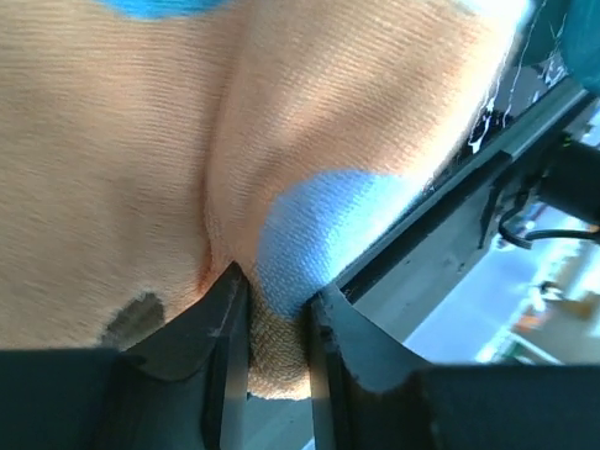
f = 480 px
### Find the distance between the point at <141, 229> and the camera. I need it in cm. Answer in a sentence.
It's roughly 13.7 cm from the lens.

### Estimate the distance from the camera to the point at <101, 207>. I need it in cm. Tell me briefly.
About 12.7 cm.

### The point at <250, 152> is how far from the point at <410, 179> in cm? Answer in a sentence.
They're about 4.0 cm apart.

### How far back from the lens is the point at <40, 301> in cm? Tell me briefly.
Estimated at 13.2 cm.

